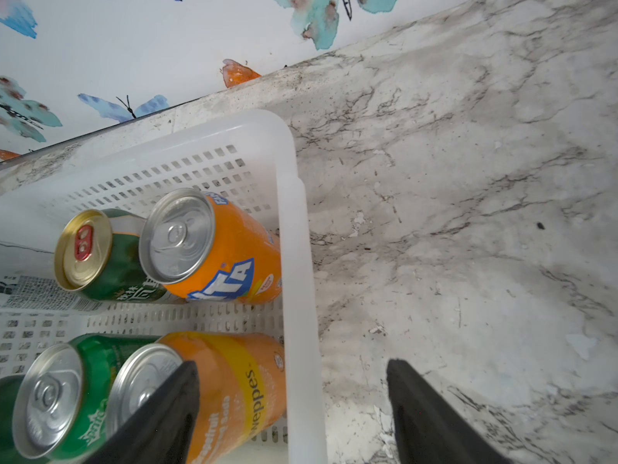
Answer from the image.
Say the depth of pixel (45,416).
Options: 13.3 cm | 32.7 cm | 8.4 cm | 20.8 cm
13.3 cm
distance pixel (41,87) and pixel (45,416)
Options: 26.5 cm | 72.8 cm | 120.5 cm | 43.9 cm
43.9 cm
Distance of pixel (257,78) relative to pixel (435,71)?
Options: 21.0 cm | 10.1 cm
21.0 cm
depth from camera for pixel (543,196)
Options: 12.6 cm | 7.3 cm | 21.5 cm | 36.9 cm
21.5 cm
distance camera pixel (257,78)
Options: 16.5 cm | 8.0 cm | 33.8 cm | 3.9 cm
33.8 cm
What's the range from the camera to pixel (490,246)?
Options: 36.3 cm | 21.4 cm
21.4 cm
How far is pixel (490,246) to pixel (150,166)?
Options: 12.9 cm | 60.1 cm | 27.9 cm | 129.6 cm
27.9 cm
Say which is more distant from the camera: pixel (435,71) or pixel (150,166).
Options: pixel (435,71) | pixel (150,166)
pixel (435,71)
